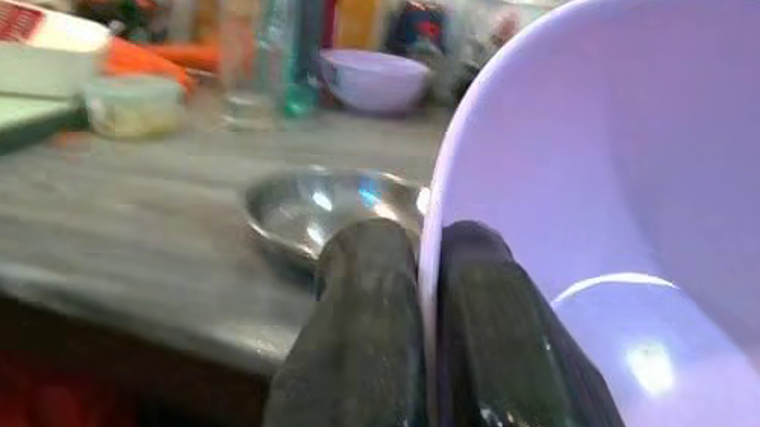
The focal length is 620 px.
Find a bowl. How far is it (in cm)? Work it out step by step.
Position in the image: (376, 84)
Edge pixels: (323, 76), (426, 89)
Span in pixels = √((426 - 323)² + (89 - 76)²) = 104 px
Real span ≈ 13.3 cm
Distance from the camera = focal length · real span / span in pixels = 620 · 13.3 / 104 = 79.3 cm
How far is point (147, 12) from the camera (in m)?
0.87
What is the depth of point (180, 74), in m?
0.75
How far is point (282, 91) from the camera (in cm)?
66.6
